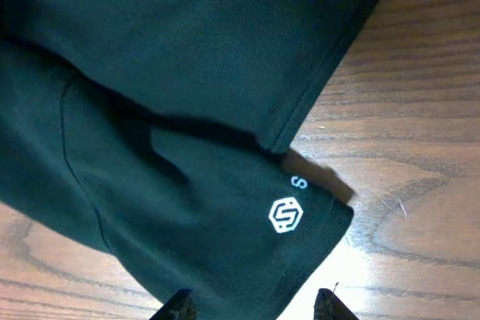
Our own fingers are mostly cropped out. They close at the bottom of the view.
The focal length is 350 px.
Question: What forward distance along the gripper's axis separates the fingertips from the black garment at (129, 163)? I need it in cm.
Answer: 10.5 centimeters

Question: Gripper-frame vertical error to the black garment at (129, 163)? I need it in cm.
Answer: 0.6 centimeters up

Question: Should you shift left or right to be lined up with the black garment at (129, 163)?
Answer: Left

